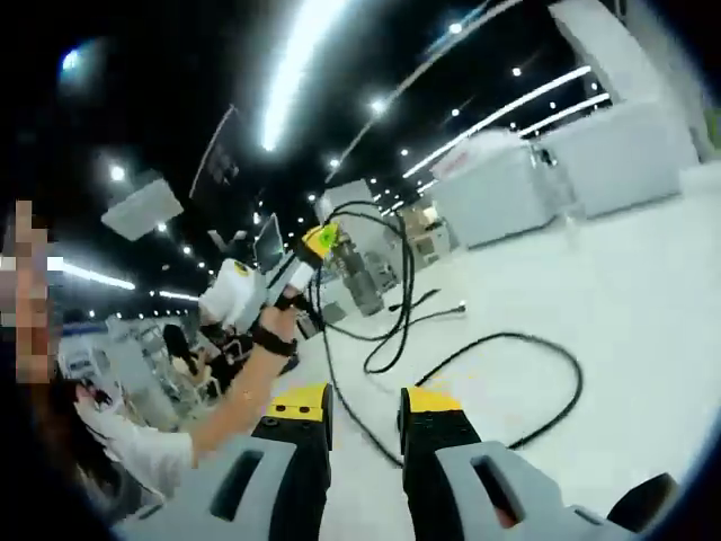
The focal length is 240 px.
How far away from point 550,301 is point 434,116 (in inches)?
181.57

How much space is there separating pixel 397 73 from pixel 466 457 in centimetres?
354.3

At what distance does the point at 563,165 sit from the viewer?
0.412 meters

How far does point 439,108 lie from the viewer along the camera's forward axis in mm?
3444

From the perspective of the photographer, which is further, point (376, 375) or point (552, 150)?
point (552, 150)

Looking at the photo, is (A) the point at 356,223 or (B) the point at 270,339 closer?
(B) the point at 270,339

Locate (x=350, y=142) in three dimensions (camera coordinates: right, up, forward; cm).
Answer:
(-38.4, 227.0, 377.4)

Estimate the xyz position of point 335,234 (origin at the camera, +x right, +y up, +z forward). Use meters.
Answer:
(-0.049, 0.047, 0.307)

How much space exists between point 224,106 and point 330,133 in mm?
1937

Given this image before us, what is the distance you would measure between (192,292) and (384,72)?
231.52 inches

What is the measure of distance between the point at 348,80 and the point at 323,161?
1.939m

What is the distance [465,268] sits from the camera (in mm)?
623

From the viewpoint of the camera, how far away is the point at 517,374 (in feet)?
0.541

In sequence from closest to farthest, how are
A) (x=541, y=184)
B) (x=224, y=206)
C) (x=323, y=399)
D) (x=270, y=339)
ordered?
(x=323, y=399) → (x=270, y=339) → (x=541, y=184) → (x=224, y=206)

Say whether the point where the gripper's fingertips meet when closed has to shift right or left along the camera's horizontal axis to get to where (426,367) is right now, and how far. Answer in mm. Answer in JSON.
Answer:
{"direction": "right", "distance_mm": 52}

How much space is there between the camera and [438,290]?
1.800 ft

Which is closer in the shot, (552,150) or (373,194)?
(552,150)

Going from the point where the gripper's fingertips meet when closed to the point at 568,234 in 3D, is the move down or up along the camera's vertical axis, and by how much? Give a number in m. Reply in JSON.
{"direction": "up", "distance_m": 0.138}

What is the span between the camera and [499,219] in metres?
0.690

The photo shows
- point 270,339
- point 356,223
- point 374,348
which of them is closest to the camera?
point 270,339

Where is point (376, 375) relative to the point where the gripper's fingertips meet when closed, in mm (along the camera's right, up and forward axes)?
(-6, -85, 169)

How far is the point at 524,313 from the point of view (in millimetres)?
251

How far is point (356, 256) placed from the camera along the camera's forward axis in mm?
613

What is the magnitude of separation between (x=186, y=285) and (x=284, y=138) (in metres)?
4.208

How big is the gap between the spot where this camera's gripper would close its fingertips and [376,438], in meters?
0.107

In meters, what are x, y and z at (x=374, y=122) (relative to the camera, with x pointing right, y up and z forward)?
(0.031, 2.398, 3.312)

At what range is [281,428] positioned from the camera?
0.217ft
